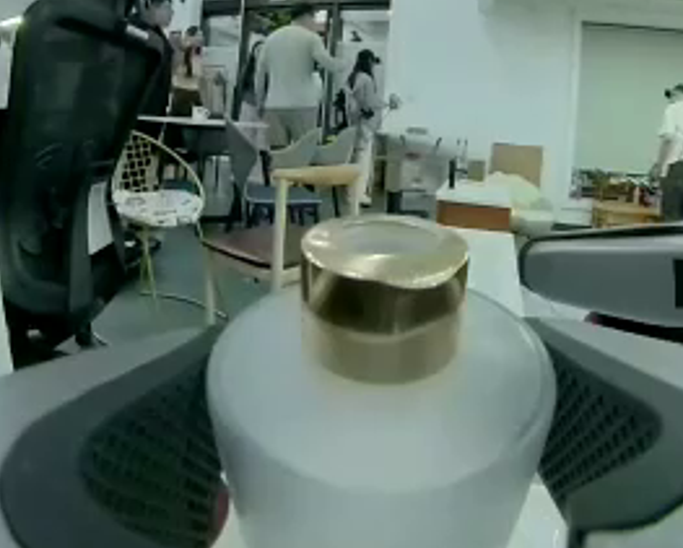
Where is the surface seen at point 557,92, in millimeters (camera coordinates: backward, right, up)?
(-3778, 2526, 1984)

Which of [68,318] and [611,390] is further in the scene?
[68,318]

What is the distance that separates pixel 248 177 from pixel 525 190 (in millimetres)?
3431

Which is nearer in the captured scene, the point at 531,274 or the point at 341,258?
the point at 341,258

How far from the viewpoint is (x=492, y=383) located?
0.072 metres

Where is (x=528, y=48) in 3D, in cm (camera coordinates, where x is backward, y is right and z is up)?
(-367.0, 218.6, 250.8)

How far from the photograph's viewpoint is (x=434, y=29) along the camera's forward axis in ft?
12.715

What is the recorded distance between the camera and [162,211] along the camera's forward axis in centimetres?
130.3

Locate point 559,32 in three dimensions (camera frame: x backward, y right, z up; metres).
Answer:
(-3.493, 2.556, 2.656)

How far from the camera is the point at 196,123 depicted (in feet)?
7.545

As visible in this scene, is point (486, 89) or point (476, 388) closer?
point (476, 388)

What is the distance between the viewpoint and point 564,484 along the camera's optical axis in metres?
0.076

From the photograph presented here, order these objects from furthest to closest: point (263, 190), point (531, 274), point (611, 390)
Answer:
point (263, 190)
point (531, 274)
point (611, 390)

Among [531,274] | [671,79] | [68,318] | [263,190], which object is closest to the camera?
[531,274]

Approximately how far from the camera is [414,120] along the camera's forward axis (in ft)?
14.291

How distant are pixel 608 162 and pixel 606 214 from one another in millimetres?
768

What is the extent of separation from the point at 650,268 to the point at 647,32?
214.22 inches

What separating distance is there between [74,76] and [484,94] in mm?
4385

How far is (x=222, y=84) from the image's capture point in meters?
5.218

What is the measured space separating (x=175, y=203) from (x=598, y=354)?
151.2 centimetres

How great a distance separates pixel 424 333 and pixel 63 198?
0.950 m

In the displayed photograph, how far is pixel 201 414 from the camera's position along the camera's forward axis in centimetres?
8.7

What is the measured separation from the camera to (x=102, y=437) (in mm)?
62
